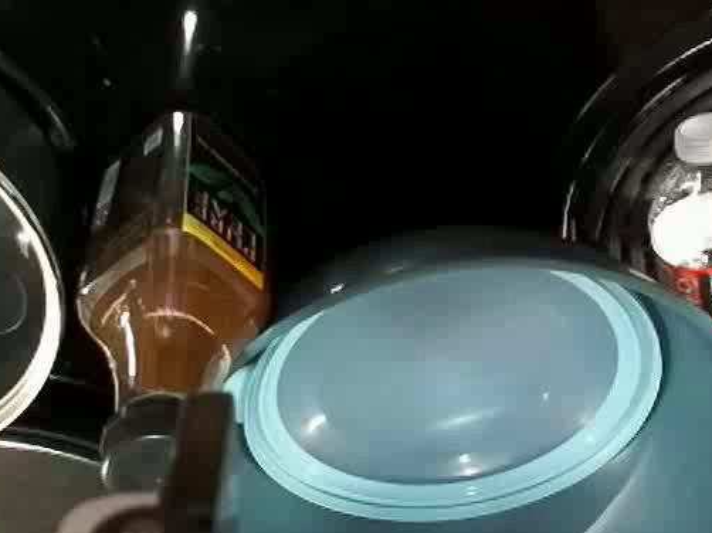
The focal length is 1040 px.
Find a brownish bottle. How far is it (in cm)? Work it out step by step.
Position in the image: (175, 268)
Opposite edges: (77, 303), (267, 296)
Apparent size = √((267 − 77)² + (303 − 296)²) = 190 px
Actual size ≈ 7.7 cm
Distance from the camera = focal length × actual size / apparent size = 1040 × 7.7 / 190 = 42.1 cm
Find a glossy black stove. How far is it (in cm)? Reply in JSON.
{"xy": [446, 3], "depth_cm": 47.7}
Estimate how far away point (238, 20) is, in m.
0.479
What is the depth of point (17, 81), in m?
0.480
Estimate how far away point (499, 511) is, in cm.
61.1
